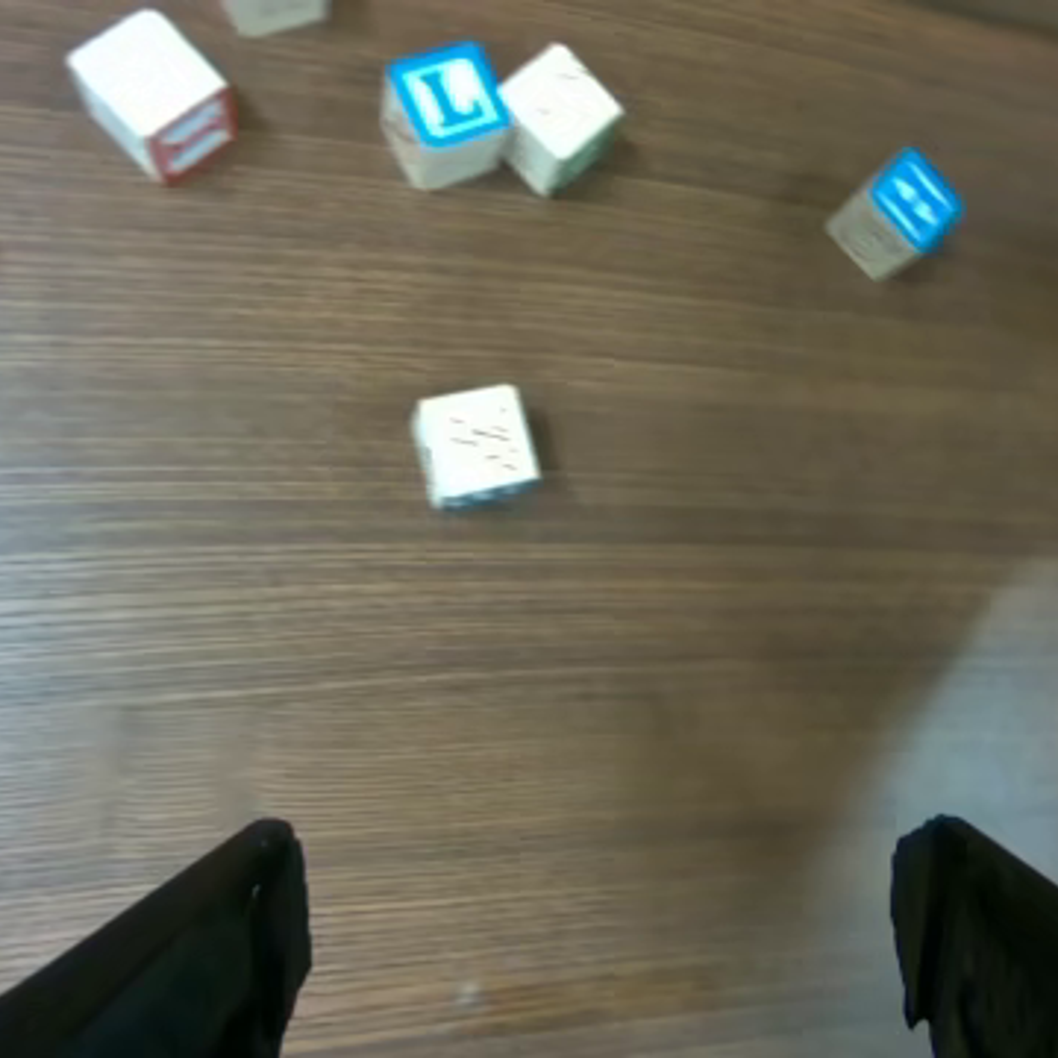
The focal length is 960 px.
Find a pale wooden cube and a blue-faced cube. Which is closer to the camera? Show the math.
Pale wooden cube: at (154, 89), depth ≈ 27.5 cm
Blue-faced cube: at (897, 216), depth ≈ 34.6 cm
Comparison: 27.5 < 34.6
Closer: pale wooden cube
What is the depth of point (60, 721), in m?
0.274
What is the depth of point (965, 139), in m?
0.398
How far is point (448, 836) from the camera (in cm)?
30.1
